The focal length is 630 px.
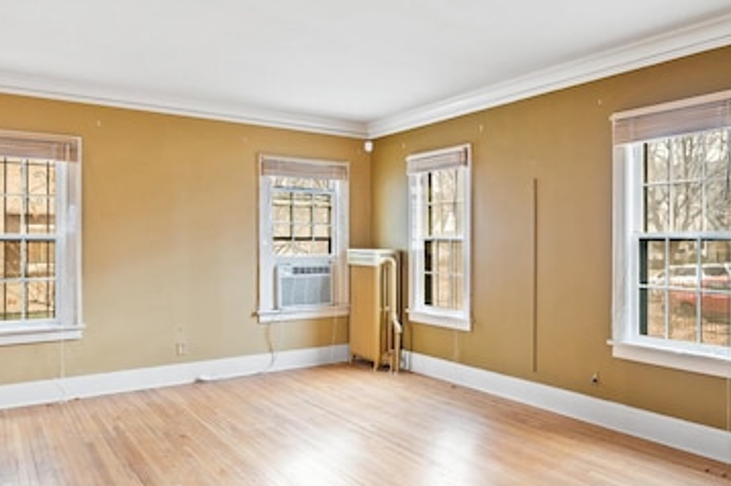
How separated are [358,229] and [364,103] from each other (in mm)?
1574

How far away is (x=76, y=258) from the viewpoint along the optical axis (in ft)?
18.8

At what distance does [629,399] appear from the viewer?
4.07m

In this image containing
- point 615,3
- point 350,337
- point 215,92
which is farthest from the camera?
point 350,337

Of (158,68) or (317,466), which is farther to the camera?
(158,68)

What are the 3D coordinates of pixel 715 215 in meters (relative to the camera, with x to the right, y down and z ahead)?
(2.12, -0.17, 3.55)

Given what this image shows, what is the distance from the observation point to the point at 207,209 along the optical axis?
6.28m

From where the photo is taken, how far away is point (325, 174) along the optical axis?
6868 mm

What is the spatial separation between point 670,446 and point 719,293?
1.04 metres

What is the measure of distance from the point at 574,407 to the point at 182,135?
165 inches

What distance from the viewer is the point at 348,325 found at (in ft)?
22.9

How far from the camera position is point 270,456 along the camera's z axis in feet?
13.1

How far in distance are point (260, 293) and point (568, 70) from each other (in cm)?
367

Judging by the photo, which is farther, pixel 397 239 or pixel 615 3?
pixel 397 239

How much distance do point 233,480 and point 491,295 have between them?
2.63 meters

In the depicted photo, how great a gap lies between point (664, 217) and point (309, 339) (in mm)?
3999

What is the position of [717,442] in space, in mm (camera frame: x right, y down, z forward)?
(2103, 1197, 3483)

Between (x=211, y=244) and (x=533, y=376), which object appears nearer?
(x=533, y=376)

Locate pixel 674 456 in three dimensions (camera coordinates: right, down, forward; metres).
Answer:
(1.88, 1.31, 3.59)

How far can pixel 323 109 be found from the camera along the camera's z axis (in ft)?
21.0

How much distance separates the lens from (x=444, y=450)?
13.0ft

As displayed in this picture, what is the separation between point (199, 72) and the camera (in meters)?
5.20

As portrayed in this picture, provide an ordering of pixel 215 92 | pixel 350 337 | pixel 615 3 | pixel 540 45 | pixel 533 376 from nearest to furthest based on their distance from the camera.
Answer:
1. pixel 615 3
2. pixel 540 45
3. pixel 533 376
4. pixel 215 92
5. pixel 350 337
